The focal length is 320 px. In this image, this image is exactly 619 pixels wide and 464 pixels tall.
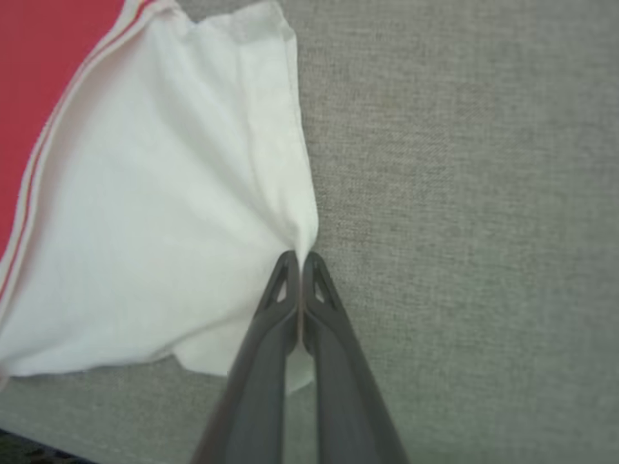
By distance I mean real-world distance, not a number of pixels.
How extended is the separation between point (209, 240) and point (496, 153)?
104 millimetres

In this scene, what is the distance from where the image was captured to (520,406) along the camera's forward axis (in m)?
0.10

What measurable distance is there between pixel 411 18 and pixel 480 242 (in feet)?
0.29

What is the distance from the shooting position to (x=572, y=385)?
104mm

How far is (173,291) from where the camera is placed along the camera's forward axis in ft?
0.36

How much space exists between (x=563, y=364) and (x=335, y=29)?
0.464ft

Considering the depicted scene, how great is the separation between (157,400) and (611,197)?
176 mm

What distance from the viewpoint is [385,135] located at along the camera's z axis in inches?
4.46

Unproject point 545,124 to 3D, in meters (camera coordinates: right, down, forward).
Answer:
(0.081, -0.037, 0.112)

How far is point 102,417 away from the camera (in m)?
0.12

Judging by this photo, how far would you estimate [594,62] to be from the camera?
0.11 metres

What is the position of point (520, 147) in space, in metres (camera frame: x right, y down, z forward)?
(0.072, -0.029, 0.112)

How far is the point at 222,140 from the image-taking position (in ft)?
0.36

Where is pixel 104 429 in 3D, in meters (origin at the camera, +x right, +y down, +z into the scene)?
(-0.079, 0.076, 0.114)

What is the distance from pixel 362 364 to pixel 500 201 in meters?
0.08

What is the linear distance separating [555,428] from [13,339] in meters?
0.19

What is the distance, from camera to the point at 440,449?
10.5 cm

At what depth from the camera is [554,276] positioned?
108mm
